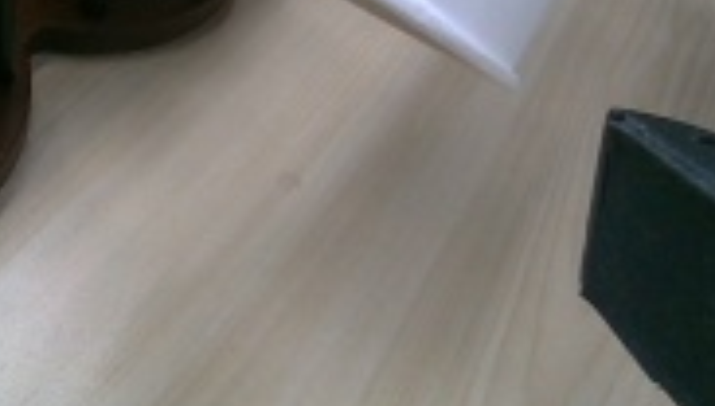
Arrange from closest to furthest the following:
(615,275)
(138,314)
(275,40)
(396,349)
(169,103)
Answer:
(615,275) < (138,314) < (396,349) < (169,103) < (275,40)

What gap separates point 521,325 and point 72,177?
0.119m

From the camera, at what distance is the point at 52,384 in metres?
0.173

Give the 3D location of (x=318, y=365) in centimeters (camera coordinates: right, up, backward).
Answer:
(-1.0, -3.7, -20.0)

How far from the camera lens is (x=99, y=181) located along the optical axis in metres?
0.207

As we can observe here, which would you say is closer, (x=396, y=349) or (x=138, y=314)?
(x=138, y=314)

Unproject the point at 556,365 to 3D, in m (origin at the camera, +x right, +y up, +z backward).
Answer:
(0.047, -0.039, -0.226)

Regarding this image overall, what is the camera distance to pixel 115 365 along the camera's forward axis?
0.181m

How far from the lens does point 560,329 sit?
0.234 meters

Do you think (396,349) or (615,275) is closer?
(615,275)

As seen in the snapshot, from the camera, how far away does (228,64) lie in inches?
9.83

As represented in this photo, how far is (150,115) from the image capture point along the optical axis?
0.227m

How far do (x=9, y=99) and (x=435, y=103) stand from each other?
0.429 ft

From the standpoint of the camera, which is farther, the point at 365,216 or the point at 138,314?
the point at 365,216

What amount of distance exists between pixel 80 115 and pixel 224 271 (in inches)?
2.31

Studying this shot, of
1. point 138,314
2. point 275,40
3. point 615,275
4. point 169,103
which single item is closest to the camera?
point 615,275

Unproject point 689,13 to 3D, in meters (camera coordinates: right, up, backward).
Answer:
(0.129, 0.076, -0.359)

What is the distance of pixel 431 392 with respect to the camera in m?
0.207

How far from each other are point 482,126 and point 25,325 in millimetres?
153

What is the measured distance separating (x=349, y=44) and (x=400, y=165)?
5.0 cm

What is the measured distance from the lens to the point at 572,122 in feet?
0.947

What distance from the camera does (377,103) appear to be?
0.261 metres

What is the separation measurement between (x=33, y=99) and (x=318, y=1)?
0.354 ft
